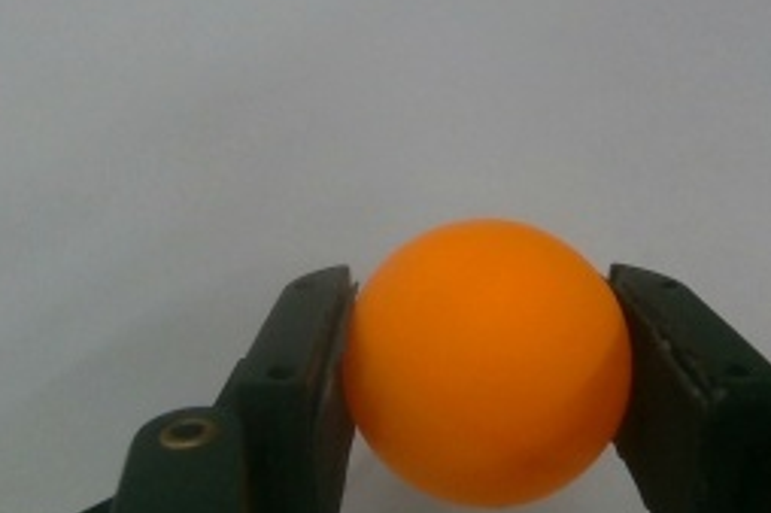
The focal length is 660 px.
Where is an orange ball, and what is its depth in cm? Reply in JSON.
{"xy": [490, 338], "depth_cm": 6.7}
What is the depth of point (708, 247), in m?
0.182
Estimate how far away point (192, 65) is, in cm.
18.6
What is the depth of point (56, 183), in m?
0.160
